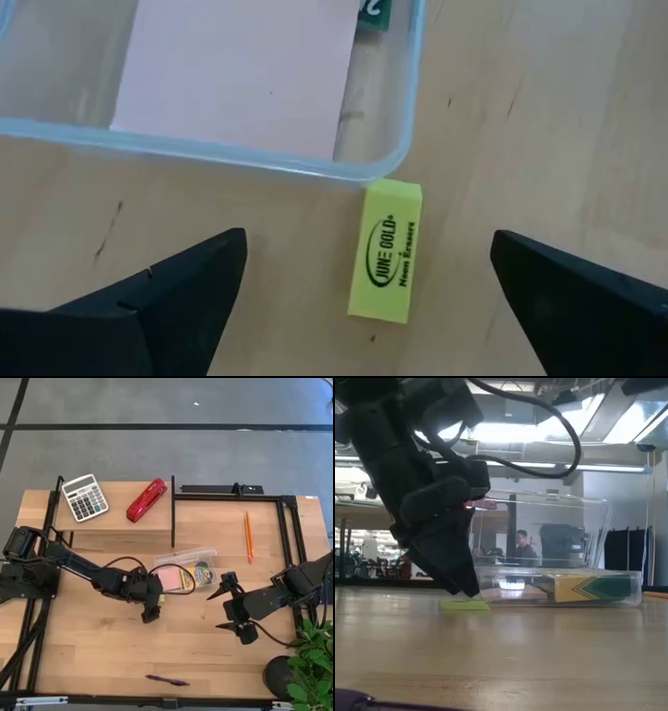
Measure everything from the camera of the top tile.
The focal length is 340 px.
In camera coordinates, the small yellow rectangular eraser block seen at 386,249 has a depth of one hundred twenty millimetres.
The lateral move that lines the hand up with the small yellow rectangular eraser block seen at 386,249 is seven millimetres to the right.
